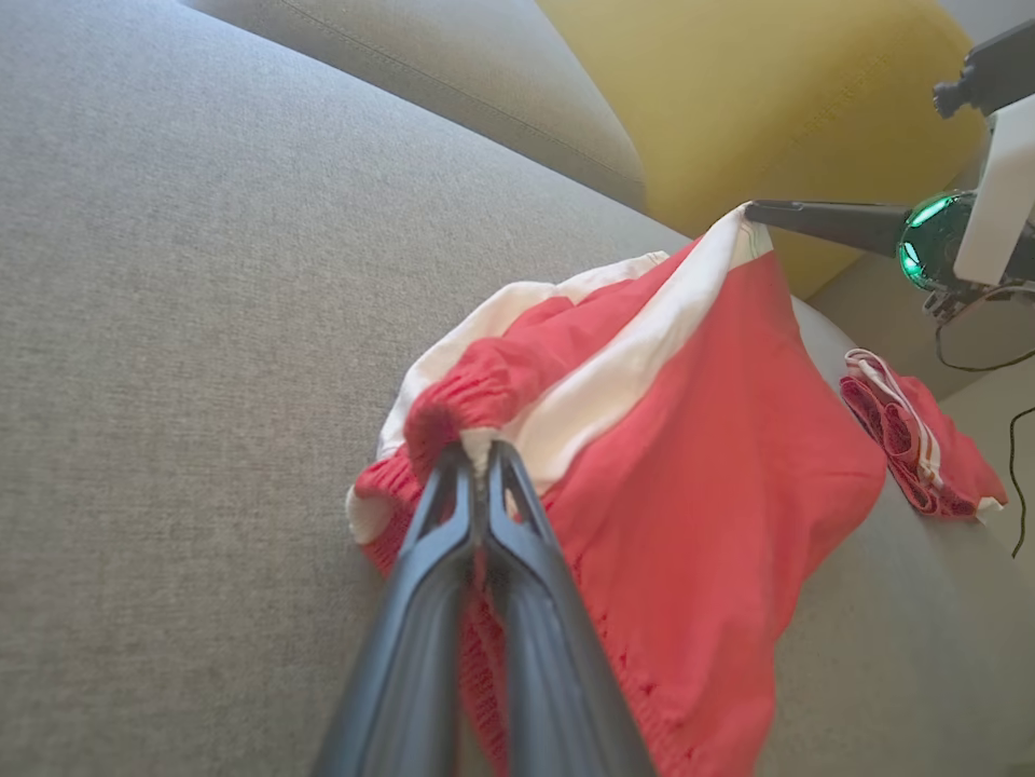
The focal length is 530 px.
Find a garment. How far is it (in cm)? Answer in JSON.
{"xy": [943, 473], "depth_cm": 40.1}
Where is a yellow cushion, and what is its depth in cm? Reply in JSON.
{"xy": [766, 93], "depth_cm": 65.0}
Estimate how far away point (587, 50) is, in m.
0.98
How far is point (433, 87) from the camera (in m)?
0.56
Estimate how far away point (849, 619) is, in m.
0.26
